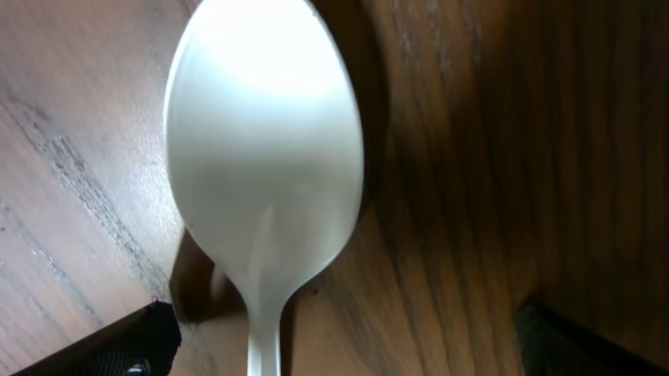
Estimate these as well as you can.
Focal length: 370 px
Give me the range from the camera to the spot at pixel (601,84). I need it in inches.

Estimated at 2.8 inches.

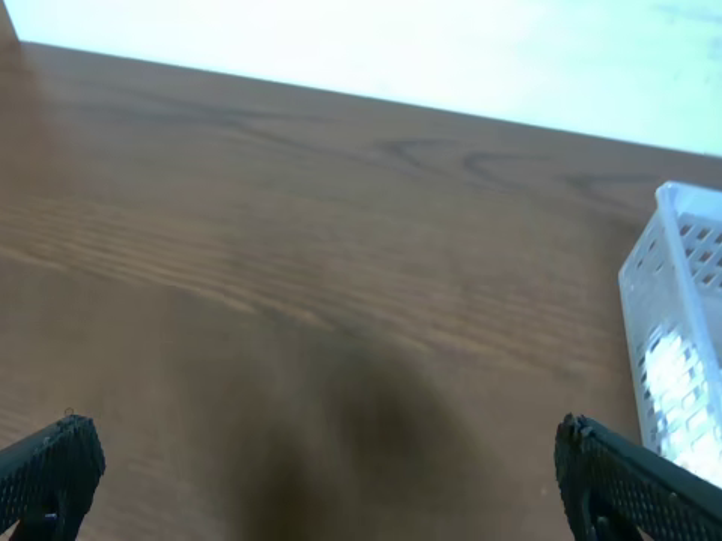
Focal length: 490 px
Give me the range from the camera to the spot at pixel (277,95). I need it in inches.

Estimated at 23.1 inches.

